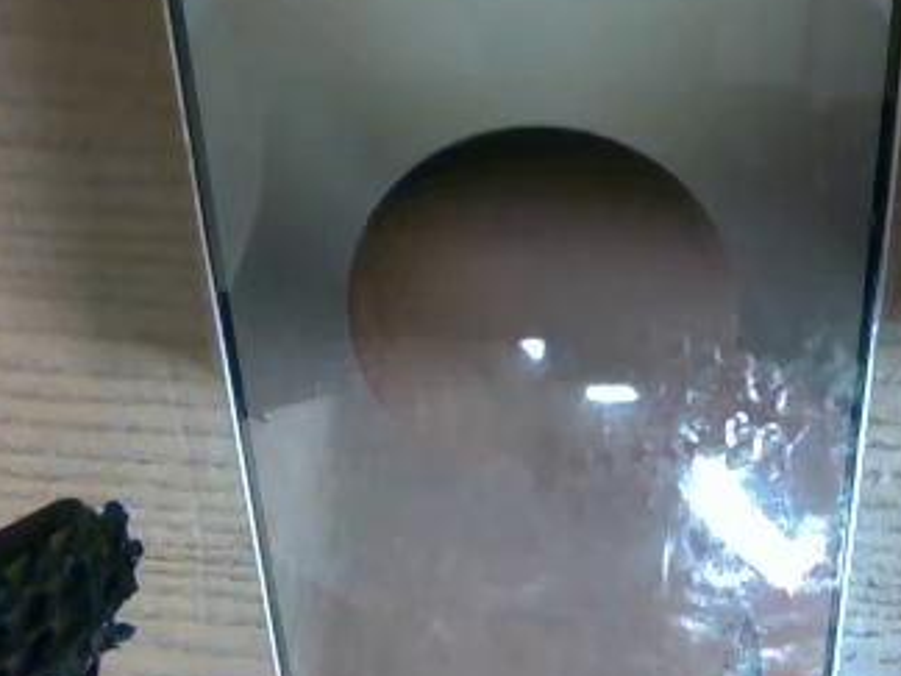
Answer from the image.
Q: In a straight line, how far is the phone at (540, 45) from the fingertips? A rough figure will do. Write numbers in words.
A: Fifty-five millimetres.
